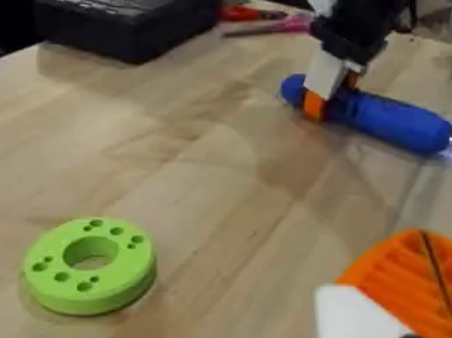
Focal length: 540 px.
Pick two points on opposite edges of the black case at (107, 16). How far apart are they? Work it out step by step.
Physical size: about 25.8 cm
Edges: (36, 16), (217, 16)
Size in the image = 217 - 36 = 181 px
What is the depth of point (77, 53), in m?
0.715
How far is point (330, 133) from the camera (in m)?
0.609
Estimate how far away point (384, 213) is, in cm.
49.8
